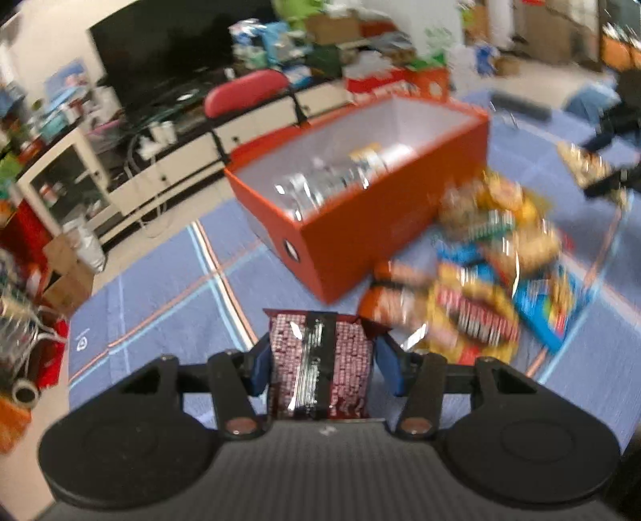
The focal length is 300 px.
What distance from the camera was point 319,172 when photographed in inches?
13.68

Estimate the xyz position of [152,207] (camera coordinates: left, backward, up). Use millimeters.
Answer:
(894, -1274, 290)

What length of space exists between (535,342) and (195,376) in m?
0.258

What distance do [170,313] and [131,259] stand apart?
111.3 cm

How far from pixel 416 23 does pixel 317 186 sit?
6.065 ft

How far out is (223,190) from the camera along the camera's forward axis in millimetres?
1348

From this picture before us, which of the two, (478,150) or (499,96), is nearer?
(478,150)

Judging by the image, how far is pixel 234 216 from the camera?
431 mm

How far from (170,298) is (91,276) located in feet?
4.118

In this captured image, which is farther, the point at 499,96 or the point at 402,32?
the point at 402,32

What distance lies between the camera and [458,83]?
66.92 inches

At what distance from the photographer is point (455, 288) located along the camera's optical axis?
0.218m

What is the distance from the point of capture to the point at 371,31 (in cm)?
138.9

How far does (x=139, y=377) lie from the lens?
76 mm

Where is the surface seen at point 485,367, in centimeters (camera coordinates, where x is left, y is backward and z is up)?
(-5.6, -9.5, -3.7)

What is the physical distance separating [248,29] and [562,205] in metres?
1.641

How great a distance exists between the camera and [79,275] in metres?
1.016

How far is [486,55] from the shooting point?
171.4 cm

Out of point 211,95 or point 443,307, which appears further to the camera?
point 211,95

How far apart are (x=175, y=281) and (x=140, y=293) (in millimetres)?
68

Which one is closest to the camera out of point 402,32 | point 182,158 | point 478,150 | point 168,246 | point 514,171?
point 478,150

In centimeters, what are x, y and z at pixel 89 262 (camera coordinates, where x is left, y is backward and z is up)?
(118.8, -111.1, 1.5)

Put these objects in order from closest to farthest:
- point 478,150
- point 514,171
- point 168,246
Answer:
point 478,150 < point 514,171 < point 168,246
